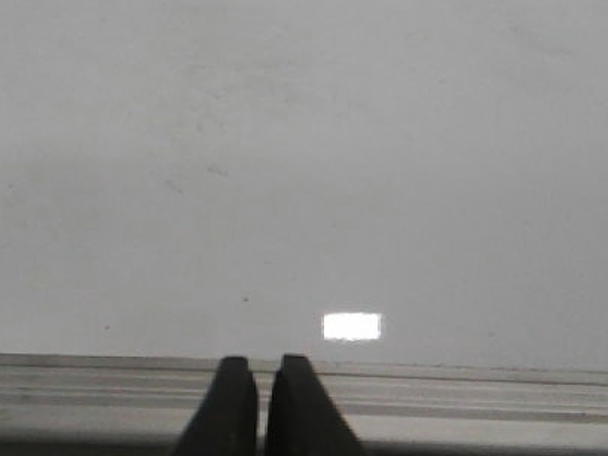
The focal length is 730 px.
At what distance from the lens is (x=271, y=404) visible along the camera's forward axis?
0.325 feet

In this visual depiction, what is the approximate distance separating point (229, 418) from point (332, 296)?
0.106 m

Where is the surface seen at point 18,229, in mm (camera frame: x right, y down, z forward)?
(-78, 0, 197)

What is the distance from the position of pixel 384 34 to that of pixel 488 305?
7.7 cm

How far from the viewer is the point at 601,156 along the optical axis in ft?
0.646

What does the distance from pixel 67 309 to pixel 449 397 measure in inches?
4.05

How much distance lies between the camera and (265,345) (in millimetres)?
194

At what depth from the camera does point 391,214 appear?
0.197m

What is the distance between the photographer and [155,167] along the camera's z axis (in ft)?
0.647

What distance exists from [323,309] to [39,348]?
76 millimetres

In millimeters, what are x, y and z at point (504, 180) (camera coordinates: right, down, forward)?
(53, -13, 197)

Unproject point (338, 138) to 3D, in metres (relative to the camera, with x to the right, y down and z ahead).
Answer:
(0.009, -0.024, 0.197)

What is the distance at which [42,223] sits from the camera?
197 millimetres

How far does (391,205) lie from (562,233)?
0.045 meters

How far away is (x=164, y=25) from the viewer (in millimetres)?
198

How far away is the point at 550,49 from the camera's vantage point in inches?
7.78

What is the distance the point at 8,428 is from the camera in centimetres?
18.2

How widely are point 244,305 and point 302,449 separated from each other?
11.1cm
